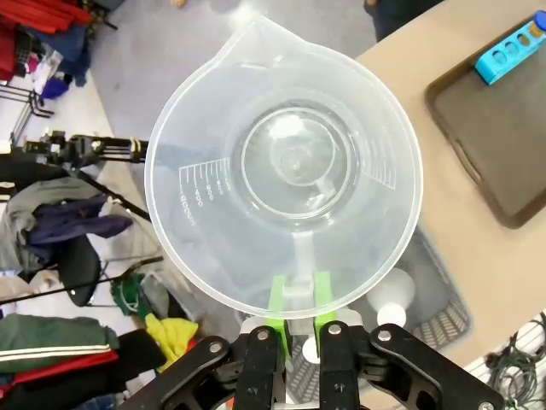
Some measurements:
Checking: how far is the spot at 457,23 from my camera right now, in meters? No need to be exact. 0.44 meters
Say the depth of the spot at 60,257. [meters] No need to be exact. 1.56 meters
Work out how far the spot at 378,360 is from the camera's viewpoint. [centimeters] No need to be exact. 9 centimeters
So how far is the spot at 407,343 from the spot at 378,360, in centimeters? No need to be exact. 1 centimeter
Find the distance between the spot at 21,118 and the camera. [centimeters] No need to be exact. 237 centimeters
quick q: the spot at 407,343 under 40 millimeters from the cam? no
